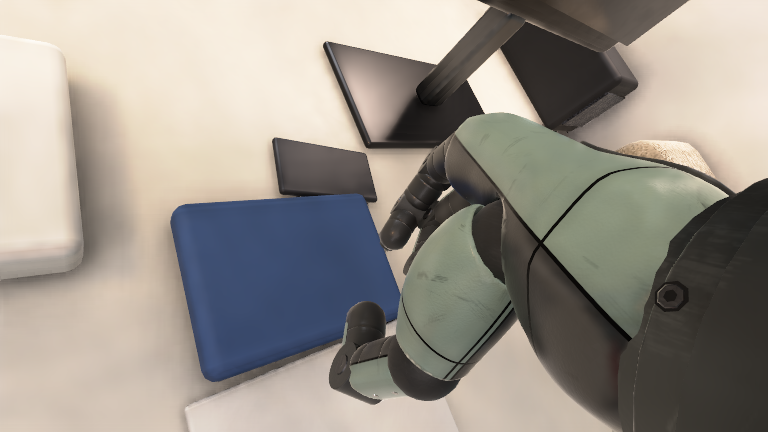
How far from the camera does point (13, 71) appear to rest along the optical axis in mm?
303

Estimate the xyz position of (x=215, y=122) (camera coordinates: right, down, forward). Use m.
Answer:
(-0.195, -0.108, 0.446)

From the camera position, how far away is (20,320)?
279 mm

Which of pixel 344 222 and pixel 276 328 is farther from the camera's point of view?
pixel 344 222

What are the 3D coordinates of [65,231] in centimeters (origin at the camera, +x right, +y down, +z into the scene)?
(-22.8, 1.1, 27.6)

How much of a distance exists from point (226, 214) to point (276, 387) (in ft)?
0.545

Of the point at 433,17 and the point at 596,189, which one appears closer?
the point at 596,189

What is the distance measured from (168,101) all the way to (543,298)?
0.466 metres

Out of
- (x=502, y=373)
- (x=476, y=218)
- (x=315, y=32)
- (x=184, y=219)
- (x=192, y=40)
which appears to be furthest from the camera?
(x=315, y=32)

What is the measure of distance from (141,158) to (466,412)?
0.456 metres

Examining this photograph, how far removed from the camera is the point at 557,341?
0.216ft

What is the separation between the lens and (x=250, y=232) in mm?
372

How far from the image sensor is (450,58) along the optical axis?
62.3 cm

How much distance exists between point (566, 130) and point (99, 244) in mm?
1066

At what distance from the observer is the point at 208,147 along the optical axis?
1.400 feet

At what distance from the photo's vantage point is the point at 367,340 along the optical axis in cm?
14.1

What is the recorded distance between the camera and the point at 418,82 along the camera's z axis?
2.347 feet

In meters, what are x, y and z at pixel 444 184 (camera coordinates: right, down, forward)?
(0.028, -0.015, 0.181)

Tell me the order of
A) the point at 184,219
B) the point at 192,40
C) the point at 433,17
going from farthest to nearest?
the point at 433,17 → the point at 192,40 → the point at 184,219

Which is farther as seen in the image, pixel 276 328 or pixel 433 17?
pixel 433 17

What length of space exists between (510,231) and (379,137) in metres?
0.517

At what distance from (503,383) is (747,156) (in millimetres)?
763

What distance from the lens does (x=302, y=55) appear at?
1.922ft
